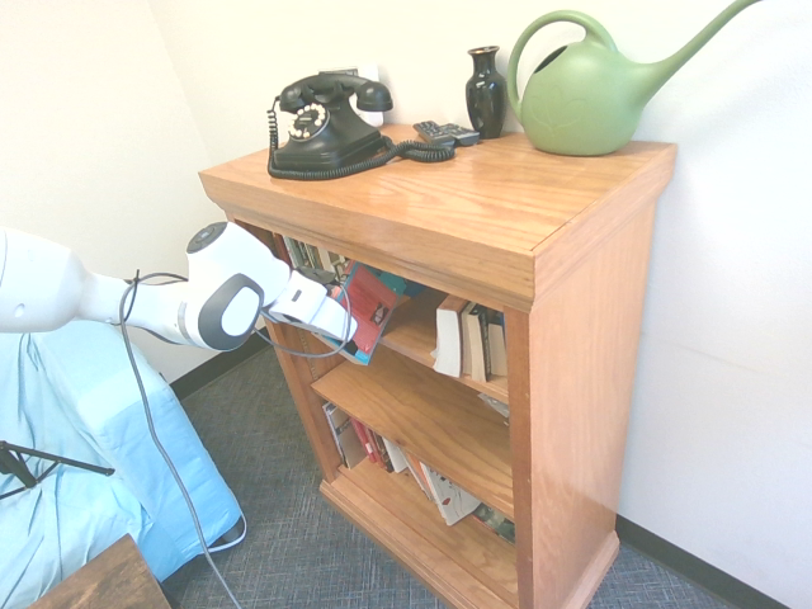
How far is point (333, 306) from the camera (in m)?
0.766
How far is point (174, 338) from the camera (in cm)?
71.5
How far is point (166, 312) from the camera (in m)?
0.702
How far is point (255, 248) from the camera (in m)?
0.711
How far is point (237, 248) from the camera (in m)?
0.687
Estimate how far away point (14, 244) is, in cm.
48.5
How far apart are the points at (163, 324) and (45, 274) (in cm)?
22.1
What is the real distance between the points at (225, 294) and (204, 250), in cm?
6.6
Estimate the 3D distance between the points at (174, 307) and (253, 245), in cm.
13.8
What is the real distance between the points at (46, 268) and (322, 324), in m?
0.354
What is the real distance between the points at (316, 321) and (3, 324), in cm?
37.2
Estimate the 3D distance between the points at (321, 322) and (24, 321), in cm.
36.1
